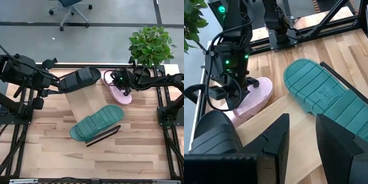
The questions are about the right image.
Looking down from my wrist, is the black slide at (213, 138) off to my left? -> yep
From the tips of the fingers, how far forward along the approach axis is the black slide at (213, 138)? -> 0.185 metres forward.
